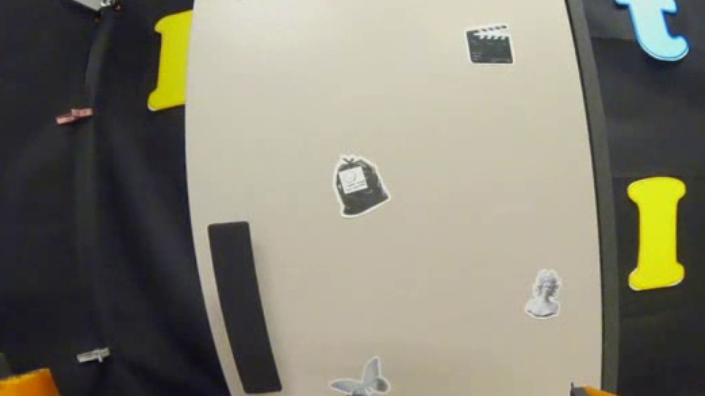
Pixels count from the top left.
closer one (pixel x=682, y=377, pixel x=463, y=111): pixel x=463, y=111
3D dist pixel x=426, y=120 to pixel x=696, y=31 (centimeters): 93.5
pixel x=696, y=31 distance from viewpoint (centimeters): 73.7
measured depth of pixel x=183, y=391 (centimeters): 86.5
less depth (pixel x=426, y=120 vs pixel x=167, y=77): pixel x=426, y=120
measured depth of pixel x=394, y=168 (centimeters): 32.8
distance from pixel x=682, y=377 to pixel x=167, y=77 (centimeters): 146.0
